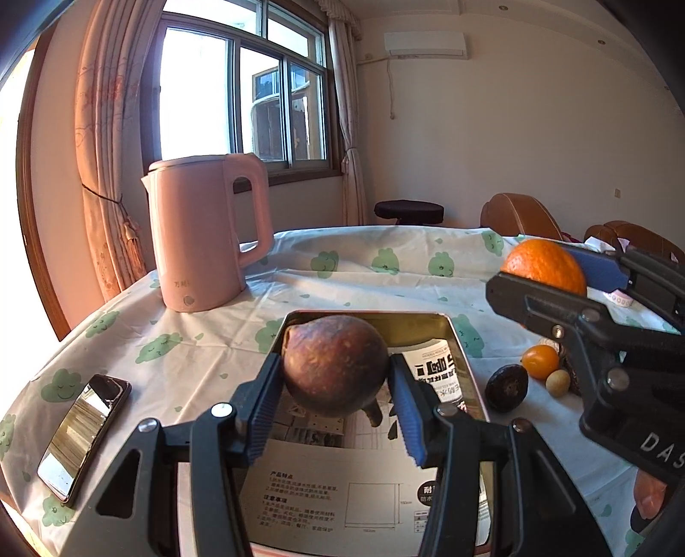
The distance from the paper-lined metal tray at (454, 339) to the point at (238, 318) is 0.251 m.
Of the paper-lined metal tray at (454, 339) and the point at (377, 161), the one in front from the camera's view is the paper-lined metal tray at (454, 339).
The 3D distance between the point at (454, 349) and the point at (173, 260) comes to 0.349 m.
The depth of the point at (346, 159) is 2.151 m.
